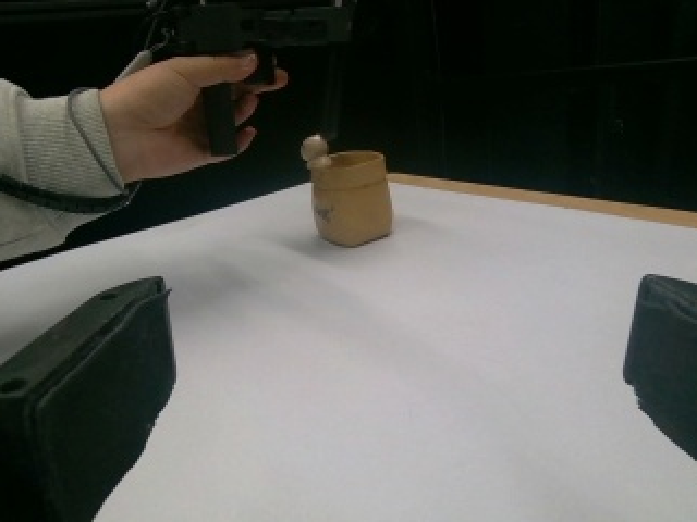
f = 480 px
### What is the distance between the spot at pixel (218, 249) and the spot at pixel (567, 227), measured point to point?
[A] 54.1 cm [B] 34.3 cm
B

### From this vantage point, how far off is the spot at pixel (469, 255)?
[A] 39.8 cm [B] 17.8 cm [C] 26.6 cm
A

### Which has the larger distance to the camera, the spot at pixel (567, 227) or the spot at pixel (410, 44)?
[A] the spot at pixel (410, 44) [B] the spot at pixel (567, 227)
A

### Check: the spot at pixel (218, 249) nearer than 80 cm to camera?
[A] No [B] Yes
B

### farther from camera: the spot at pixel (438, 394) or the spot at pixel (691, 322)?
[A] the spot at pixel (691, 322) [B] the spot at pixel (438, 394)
B

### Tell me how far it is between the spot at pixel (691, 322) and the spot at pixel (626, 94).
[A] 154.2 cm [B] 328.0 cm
A

